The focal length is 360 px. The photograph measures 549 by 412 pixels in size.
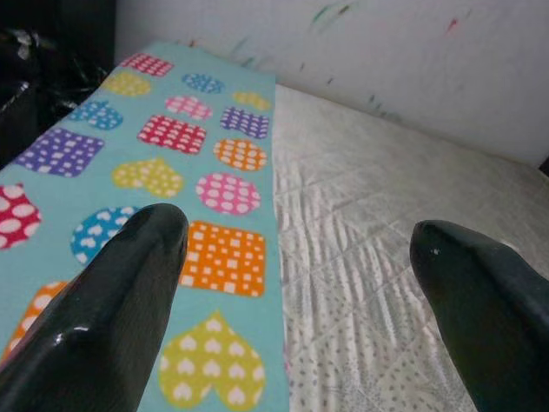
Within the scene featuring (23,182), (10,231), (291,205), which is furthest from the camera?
(291,205)

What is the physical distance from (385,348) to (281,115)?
744mm

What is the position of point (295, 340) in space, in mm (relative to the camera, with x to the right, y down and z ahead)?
(30, 185, 486)

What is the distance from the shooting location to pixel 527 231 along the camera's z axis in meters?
1.008

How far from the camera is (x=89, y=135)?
688mm

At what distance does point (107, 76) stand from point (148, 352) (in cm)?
102.5

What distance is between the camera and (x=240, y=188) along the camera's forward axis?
0.713 m

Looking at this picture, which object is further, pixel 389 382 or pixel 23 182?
pixel 23 182

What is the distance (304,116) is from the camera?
3.698 feet

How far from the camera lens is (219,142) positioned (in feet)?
2.705

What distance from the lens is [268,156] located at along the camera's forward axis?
33.39 inches

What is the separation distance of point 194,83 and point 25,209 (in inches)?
25.06

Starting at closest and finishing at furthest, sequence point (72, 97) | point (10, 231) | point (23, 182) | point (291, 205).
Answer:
point (10, 231) → point (23, 182) → point (291, 205) → point (72, 97)

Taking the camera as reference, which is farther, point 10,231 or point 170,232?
point 10,231

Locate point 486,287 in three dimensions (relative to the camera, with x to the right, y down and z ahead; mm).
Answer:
(41, 16, 68)

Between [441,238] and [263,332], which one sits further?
[263,332]

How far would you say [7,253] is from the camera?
1.474 feet

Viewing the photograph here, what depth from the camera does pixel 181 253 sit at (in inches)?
3.85

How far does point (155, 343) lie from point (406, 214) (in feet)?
2.763

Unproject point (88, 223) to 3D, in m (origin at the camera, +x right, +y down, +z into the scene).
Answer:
(-0.275, 0.026, 0.524)

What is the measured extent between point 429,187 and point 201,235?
727mm

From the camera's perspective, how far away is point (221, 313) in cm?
47.9

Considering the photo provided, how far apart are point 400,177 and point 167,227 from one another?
3.262ft
